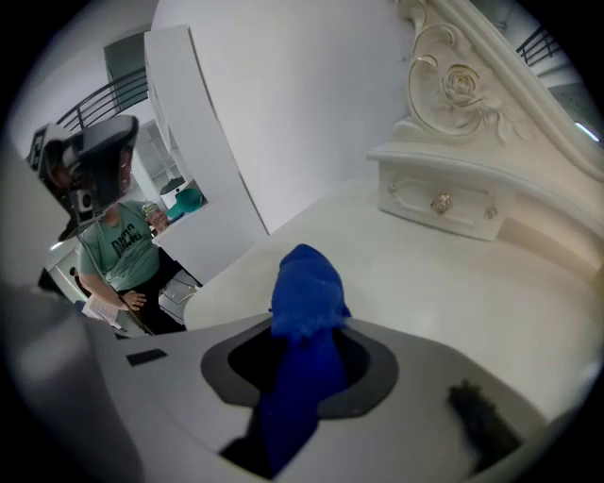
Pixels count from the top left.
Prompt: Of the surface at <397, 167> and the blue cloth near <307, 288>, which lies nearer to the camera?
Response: The blue cloth near <307, 288>

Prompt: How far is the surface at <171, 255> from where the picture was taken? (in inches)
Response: 24.9 in

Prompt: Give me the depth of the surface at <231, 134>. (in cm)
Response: 58.2 cm

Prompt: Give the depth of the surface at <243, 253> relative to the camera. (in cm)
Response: 96.6 cm

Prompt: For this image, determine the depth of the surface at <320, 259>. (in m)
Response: 0.107 m

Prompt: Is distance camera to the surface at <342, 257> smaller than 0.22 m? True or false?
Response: True

